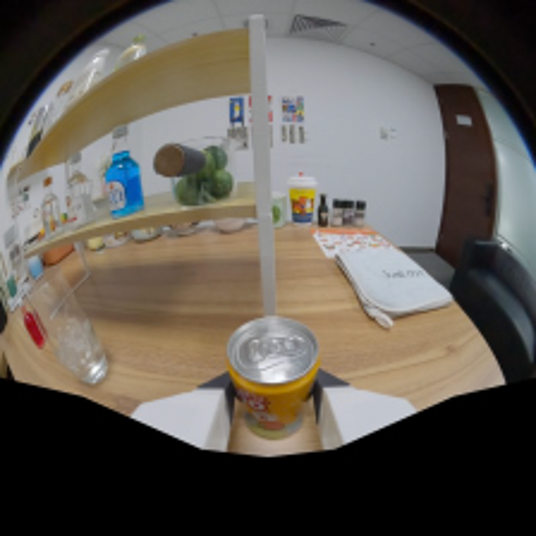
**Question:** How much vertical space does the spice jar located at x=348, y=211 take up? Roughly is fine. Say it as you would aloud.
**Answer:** three inches

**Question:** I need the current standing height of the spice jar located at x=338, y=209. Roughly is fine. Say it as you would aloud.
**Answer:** three inches

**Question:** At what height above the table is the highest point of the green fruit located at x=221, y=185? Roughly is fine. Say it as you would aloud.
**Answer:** seven inches

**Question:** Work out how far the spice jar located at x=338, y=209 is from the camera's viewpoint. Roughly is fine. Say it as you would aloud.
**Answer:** twenty-three inches

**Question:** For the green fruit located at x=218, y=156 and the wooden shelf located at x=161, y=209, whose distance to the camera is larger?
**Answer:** the wooden shelf

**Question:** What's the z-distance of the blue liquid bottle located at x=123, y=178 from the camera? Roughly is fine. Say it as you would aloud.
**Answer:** six inches

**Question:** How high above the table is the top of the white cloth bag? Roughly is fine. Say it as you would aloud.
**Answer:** one inch

